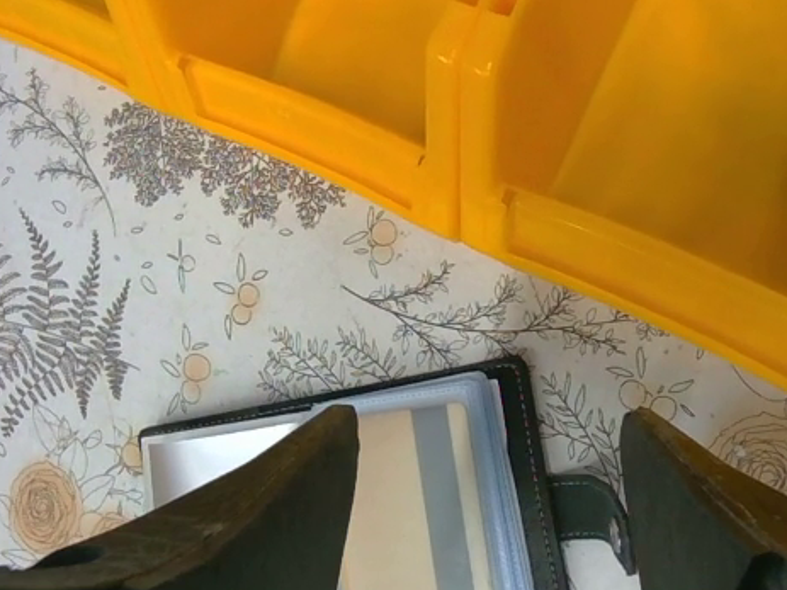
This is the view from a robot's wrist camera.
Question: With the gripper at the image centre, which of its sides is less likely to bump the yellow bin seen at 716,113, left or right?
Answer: left

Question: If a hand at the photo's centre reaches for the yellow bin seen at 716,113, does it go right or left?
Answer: right

